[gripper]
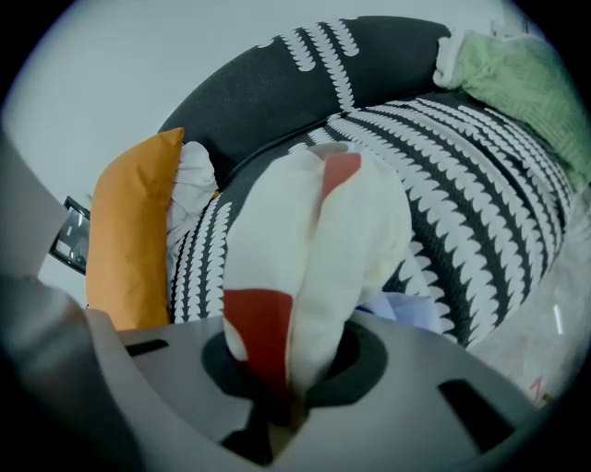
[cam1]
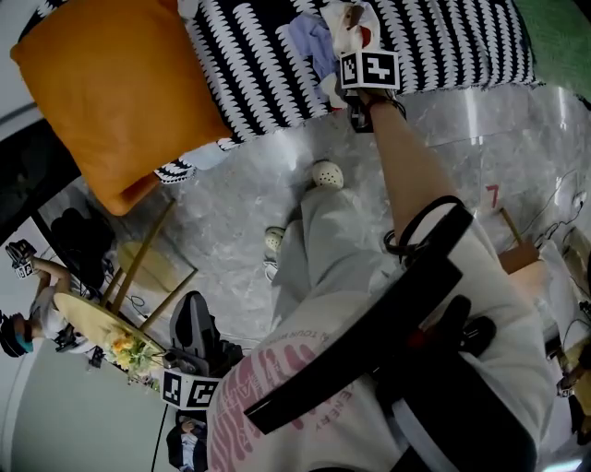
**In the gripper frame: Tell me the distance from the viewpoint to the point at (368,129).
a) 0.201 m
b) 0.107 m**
a)

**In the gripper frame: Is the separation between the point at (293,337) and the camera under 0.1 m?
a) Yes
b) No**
a)

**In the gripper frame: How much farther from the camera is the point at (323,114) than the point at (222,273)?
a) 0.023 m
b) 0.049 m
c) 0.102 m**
c)

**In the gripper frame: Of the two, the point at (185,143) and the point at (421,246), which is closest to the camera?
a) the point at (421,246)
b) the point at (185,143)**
a)

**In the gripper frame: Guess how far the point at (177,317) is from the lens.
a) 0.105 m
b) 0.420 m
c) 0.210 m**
c)

